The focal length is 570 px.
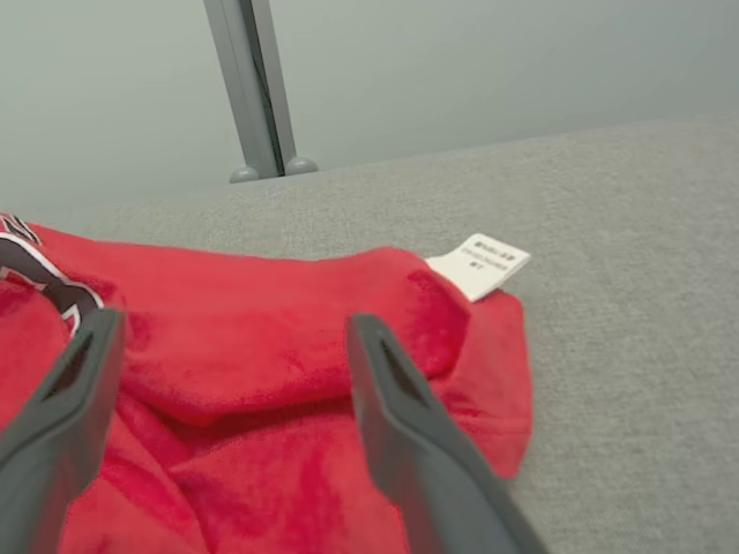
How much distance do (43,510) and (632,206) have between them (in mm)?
303

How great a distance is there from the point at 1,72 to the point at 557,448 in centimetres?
69.0

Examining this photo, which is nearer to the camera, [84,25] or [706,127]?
[706,127]

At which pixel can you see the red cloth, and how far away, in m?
(222, 431), 0.190 m

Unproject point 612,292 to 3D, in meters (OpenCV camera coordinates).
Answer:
(0.096, 0.006, 0.253)

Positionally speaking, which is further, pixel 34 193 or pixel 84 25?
pixel 34 193

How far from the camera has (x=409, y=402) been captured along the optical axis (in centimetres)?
8.7

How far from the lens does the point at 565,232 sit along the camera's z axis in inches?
11.48

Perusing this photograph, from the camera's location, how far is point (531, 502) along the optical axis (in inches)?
7.06

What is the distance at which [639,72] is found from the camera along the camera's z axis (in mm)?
644

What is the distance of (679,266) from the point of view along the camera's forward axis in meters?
0.265

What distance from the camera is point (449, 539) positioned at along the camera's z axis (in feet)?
0.225

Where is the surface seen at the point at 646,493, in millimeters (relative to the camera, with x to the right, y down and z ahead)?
(79, 63, 182)

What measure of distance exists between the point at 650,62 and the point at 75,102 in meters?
0.620

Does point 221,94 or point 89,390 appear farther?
point 221,94

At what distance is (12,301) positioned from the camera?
0.199 m

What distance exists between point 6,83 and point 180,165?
22.6cm

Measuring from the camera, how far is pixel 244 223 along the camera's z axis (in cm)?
33.3
